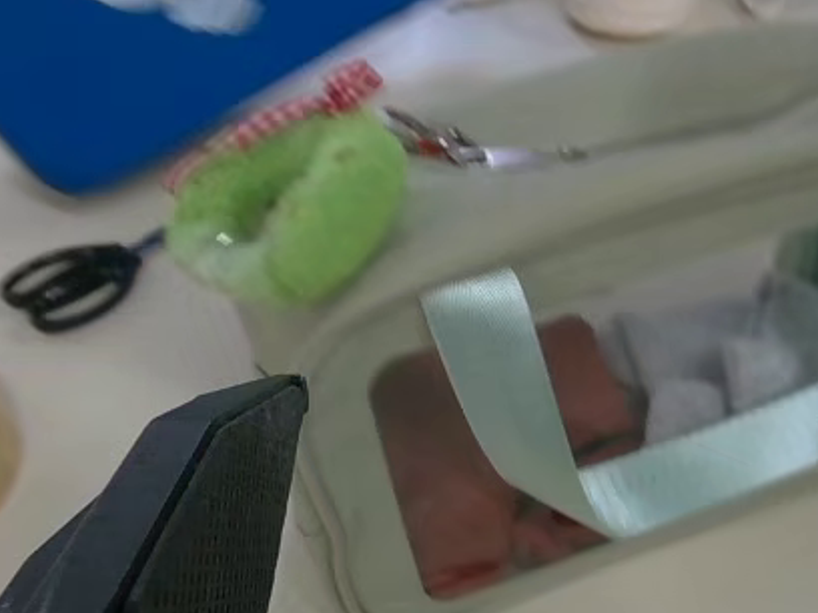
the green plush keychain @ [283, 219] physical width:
0.06 m
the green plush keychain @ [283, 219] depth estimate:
0.17 m
